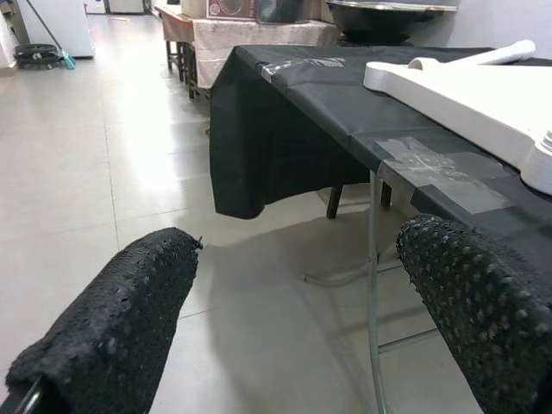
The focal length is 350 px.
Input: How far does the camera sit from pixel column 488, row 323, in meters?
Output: 0.067
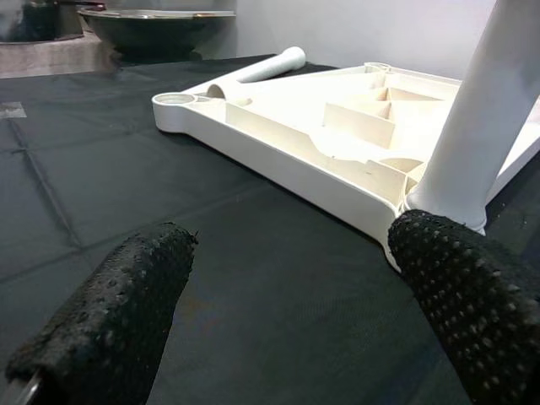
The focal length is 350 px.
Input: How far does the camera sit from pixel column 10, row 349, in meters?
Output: 0.159
